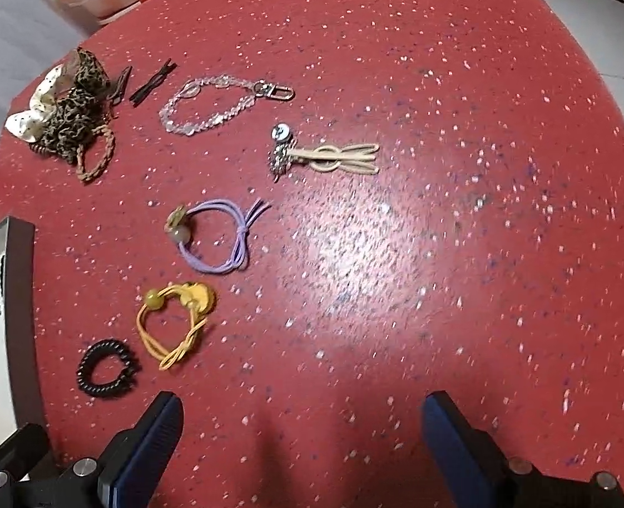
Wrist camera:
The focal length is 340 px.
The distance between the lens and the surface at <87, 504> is 0.047 m.
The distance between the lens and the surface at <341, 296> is 0.181 m.
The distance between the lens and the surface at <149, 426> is 0.080 m.
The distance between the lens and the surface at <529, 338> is 0.153 m.
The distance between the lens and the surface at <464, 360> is 0.159 m.
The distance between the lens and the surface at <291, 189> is 0.203 m.
